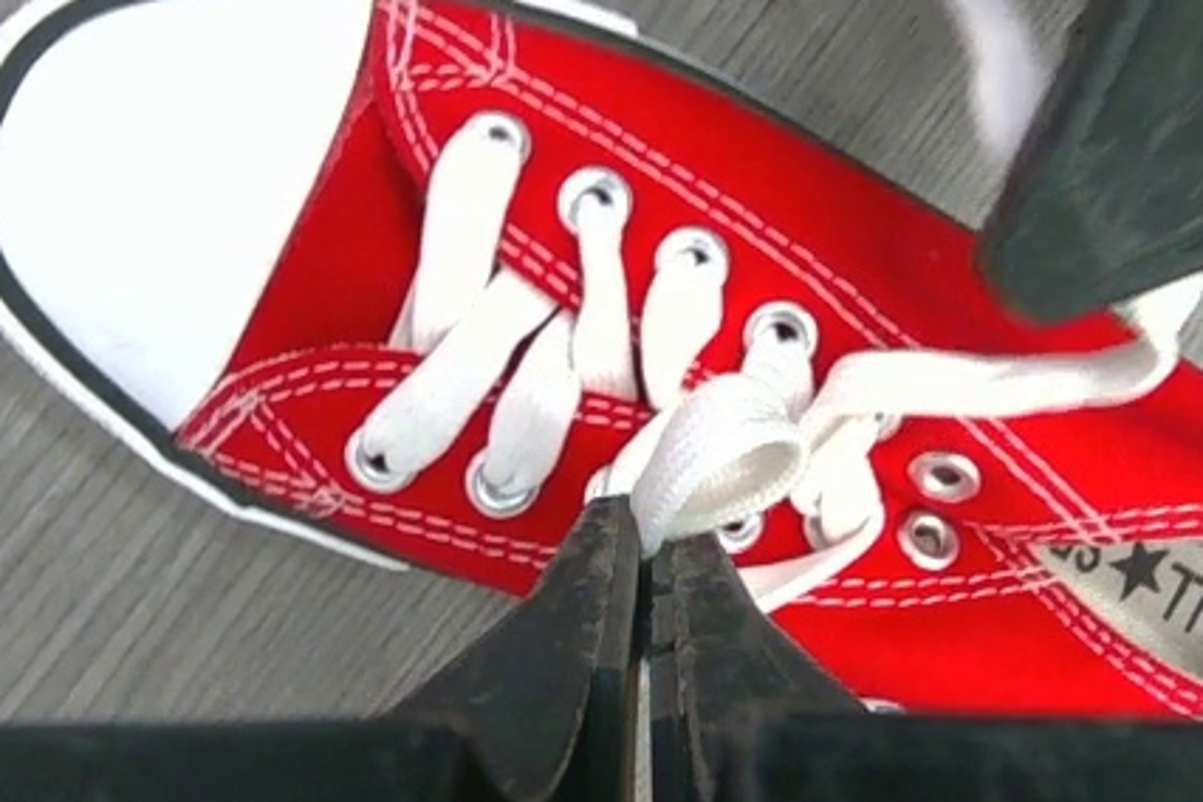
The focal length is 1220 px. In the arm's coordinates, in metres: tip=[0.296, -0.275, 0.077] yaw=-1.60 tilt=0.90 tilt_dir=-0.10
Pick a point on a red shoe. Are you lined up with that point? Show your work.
Red shoe: pixel (331, 176)
Spot straight below the gripper: (604, 493)
Error right in the picture ≈ -0.041 m
Error up in the picture ≈ 0.047 m
Picture right, in the arm's axes = (cos(yaw), sin(yaw)) = (cos(-1.60), sin(-1.60)) = (-0.029, -1.000)
Picture up, in the arm's axes = (-sin(yaw), cos(yaw)) = (1.000, -0.029)
Move = error right · picture right + error up · picture up = -0.041 · (-0.029, -1.000) + 0.047 · (1.000, -0.029) = (0.048, 0.040) m
Target = tip + move = (0.296, -0.275) + (0.048, 0.040) = (0.344, -0.235) m
Length of the move = √(0.048² + 0.040²) = 0.062 m
Lined up (within 0.02 m)? 0.062 ≥ 0.02, so no
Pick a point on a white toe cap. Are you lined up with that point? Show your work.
White toe cap: pixel (165, 134)
Spot straight below the gripper: (604, 493)
Error right in the picture ≈ -0.067 m
Error up in the picture ≈ 0.055 m
Picture right, in the arm's axes = (cos(yaw), sin(yaw)) = (cos(-1.60), sin(-1.60)) = (-0.029, -1.000)
Picture up, in the arm's axes = (-sin(yaw), cos(yaw)) = (1.000, -0.029)
Move = error right · picture right + error up · picture up = -0.067 · (-0.029, -1.000) + 0.055 · (1.000, -0.029) = (0.057, 0.065) m
Target = tip + move = (0.296, -0.275) + (0.057, 0.065) = (0.353, -0.210) m
Length of the move = √(0.057² + 0.065²) = 0.086 m
Lined up (within 0.02 m)? 0.086 ≥ 0.02, so no
